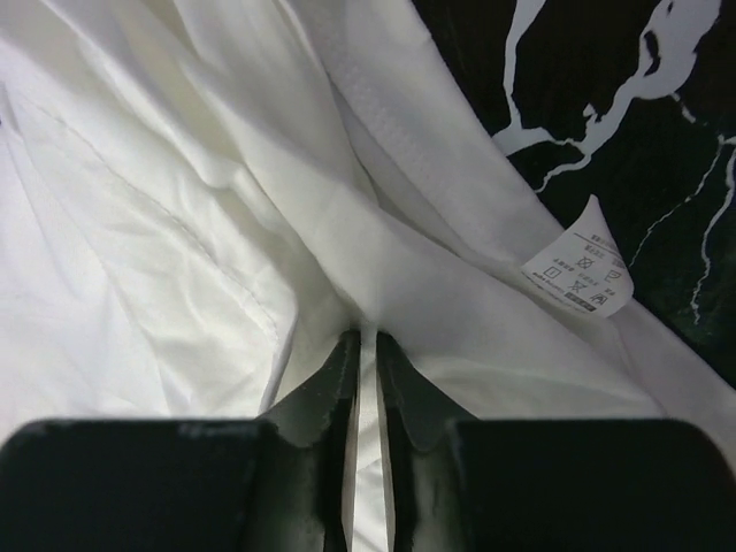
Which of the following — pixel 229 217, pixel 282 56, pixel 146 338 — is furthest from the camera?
pixel 146 338

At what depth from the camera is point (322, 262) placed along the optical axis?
12.7 centimetres

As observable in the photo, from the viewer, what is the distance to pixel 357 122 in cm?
10.9

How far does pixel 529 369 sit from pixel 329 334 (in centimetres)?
6.0

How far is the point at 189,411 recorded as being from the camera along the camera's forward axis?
163 mm

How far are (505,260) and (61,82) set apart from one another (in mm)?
125

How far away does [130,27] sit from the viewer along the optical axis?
110mm

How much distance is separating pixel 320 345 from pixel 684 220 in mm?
102

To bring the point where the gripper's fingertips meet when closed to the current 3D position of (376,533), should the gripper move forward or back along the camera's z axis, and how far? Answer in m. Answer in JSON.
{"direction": "forward", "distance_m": 0.019}

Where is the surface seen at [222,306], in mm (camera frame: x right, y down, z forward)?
(-48, 8, 143)

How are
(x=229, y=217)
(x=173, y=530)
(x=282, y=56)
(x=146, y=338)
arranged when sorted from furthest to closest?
(x=146, y=338) → (x=229, y=217) → (x=282, y=56) → (x=173, y=530)

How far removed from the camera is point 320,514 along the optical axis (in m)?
0.054

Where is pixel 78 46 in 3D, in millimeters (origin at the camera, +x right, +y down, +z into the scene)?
(-75, -60, 114)

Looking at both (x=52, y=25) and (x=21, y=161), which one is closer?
(x=52, y=25)

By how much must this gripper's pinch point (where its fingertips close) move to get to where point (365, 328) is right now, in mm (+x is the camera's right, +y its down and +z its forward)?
(-1, -5, -12)

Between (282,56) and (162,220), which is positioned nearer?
(282,56)

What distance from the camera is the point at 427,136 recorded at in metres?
0.106

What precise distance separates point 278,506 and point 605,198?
0.325 feet

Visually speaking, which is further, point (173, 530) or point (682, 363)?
point (682, 363)

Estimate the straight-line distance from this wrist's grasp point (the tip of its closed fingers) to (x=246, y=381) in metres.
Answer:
0.043

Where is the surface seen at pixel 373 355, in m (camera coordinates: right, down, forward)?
(0.000, 0.019, 0.117)

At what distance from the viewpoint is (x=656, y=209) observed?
0.101m

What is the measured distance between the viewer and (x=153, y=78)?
0.114 m

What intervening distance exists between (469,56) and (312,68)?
0.036m

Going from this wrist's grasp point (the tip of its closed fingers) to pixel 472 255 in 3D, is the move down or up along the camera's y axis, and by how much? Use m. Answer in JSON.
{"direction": "up", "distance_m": 0.026}

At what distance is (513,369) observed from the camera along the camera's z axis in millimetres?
131
